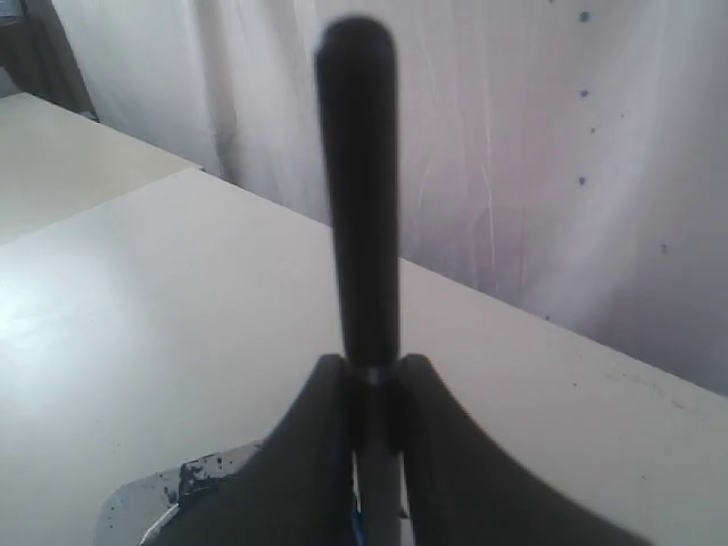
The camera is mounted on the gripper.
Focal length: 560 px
(1) How much farther than the point at <570, 518> is the point at <140, 61> from the camera?
Solution: 1594 mm.
(2) How much farther than the point at <406, 241> is the point at <87, 77> from the camera?
Solution: 1149 mm.
(3) How much farther than the point at <534, 16> is the point at <85, 145> from the camera?
Solution: 982 mm.
(4) Taking depth into account, what's the distance between the point at <406, 241> and the point at <534, 16>?
Solution: 468 mm.
(5) How far is the point at <87, 77> located from the point at <85, 145>?
Solution: 704 mm.
(6) Along the viewing direction, how far away is the point at <636, 381>?
Solution: 594 mm.
(7) What's the length of the vector from the point at <636, 381> to the point at <570, 518>?
Solution: 604 mm.
